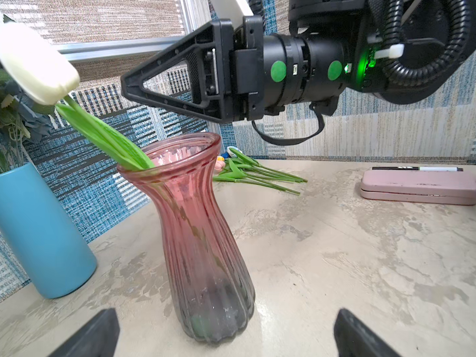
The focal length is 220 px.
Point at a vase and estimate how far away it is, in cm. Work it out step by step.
Pixel: (203, 242)
Endpoints: (163, 140), (242, 332)
Size in the image = √((242 - 163)² + (332 - 140)²) = 208 px
Real size ≈ 22.9 cm
Distance = focal length × real size / size in the image = 220 × 22.9 / 208 = 24.2 cm
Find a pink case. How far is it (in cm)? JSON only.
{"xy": [422, 187], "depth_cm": 38.7}
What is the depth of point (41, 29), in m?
0.470
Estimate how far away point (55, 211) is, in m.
0.382
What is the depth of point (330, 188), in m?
0.509
